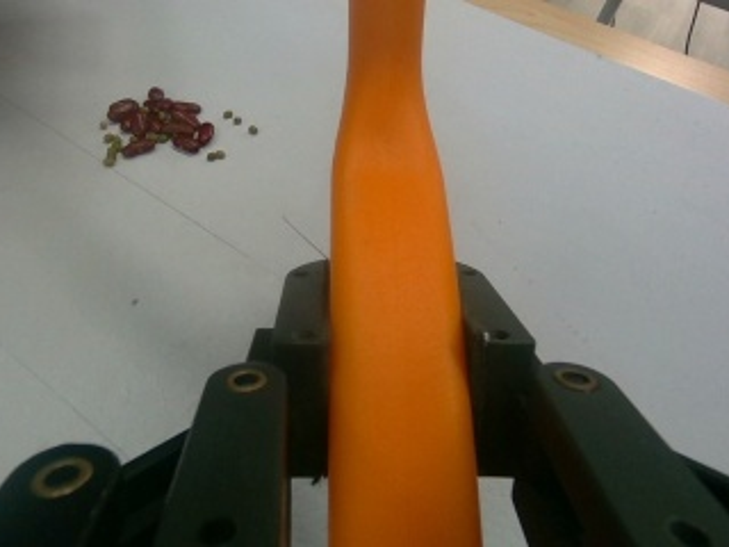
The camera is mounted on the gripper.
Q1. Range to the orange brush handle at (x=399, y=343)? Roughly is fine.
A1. about 0.08 metres

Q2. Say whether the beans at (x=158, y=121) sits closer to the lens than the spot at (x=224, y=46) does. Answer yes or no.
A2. yes

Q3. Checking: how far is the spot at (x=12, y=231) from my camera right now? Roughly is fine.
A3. about 0.21 metres

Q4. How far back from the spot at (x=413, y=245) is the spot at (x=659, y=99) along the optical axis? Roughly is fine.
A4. about 0.25 metres

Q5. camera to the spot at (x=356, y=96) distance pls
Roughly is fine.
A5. about 0.12 metres

